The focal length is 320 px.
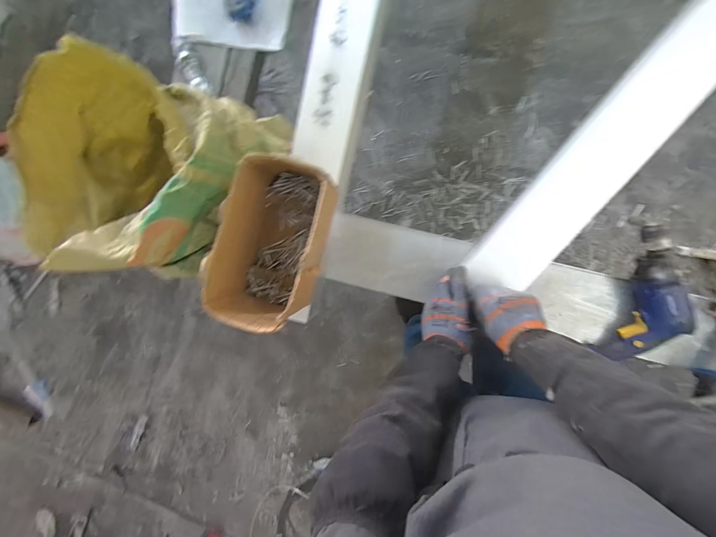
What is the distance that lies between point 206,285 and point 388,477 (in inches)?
14.06

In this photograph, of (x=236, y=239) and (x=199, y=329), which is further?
(x=199, y=329)

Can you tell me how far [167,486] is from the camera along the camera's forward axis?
1.497 m

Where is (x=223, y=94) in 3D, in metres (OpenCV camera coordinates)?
(-0.327, -0.424, 0.777)

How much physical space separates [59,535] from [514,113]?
280.2 centimetres

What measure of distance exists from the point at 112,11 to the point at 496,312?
1.911 meters

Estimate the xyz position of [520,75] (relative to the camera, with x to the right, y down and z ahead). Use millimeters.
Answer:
(613, -727, 1202)

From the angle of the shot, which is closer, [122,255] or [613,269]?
[122,255]

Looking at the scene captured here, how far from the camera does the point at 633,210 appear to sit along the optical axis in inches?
46.55

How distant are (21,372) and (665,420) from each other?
2295 millimetres

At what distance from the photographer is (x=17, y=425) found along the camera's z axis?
146.6 cm

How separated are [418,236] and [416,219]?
0.664m

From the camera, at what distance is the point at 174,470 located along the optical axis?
58.77 inches

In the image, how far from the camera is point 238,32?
743 mm

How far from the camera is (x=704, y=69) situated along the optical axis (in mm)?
504

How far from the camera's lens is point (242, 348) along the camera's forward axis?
142.4cm

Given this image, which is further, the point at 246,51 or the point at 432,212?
the point at 432,212

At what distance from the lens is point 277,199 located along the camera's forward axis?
23.35 inches

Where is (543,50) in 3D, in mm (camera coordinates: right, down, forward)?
(681, -802, 1175)

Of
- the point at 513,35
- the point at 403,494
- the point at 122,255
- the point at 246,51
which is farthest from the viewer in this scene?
the point at 513,35

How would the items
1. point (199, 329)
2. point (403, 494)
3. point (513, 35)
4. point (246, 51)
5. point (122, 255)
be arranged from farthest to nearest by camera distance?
point (199, 329) → point (513, 35) → point (246, 51) → point (122, 255) → point (403, 494)

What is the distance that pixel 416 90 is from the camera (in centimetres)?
127.2

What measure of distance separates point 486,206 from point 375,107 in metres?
0.600
